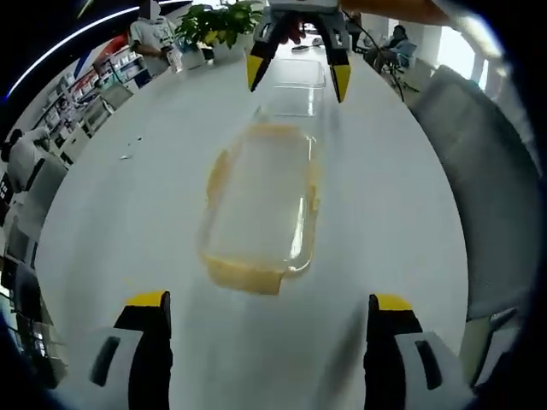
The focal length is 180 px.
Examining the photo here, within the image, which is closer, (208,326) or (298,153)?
(208,326)

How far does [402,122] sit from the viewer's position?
240mm

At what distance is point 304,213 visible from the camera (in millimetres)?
172

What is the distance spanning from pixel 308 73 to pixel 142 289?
550 mm

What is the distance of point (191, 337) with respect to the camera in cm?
12.3

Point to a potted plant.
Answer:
[219, 23]

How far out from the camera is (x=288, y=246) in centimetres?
15.8

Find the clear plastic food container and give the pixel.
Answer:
(260, 201)

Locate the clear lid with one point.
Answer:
(297,84)

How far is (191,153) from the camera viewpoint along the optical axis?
0.239 metres

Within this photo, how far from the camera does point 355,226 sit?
0.160 metres

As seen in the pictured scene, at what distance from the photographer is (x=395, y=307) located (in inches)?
2.89

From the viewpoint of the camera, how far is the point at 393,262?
137mm

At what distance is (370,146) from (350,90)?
199mm

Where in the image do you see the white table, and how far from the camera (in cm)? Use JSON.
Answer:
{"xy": [128, 222], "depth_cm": 19.3}

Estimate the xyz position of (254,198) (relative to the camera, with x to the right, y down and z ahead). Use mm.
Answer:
(-18, -13, 186)

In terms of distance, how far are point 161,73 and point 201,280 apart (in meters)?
1.346

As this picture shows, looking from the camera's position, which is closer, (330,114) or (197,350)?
(197,350)

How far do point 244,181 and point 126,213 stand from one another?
18.3 cm

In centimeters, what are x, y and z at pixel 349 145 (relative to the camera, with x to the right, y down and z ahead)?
(10.5, -8.7, 21.4)

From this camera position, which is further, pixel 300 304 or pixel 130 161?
pixel 130 161
